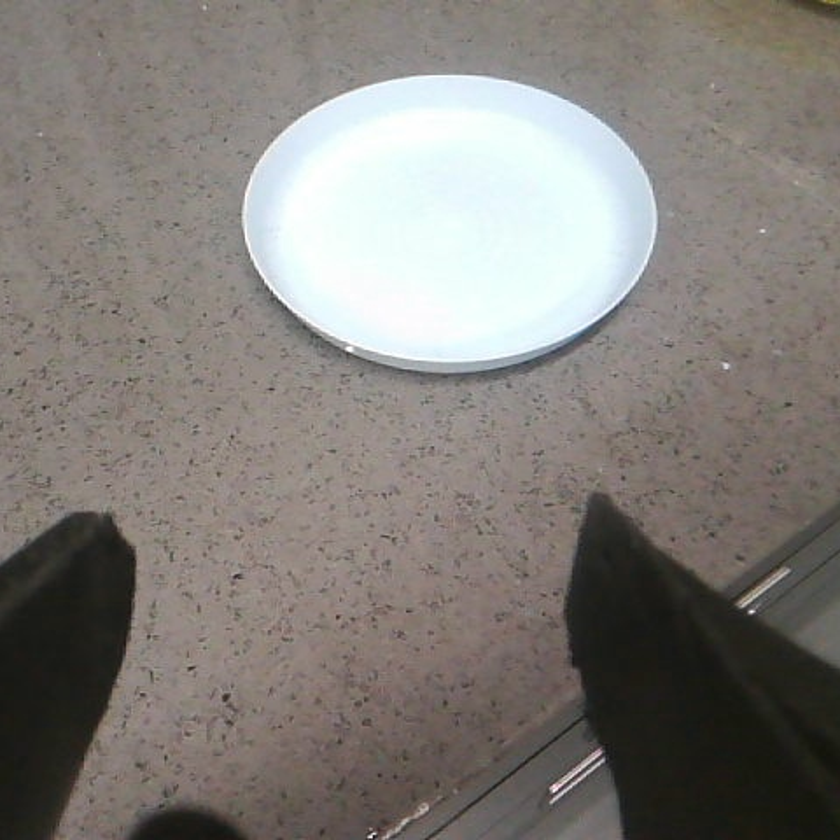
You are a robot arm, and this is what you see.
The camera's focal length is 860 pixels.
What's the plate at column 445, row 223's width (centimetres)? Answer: 18.1 cm
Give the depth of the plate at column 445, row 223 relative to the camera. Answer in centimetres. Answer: 39.9 cm
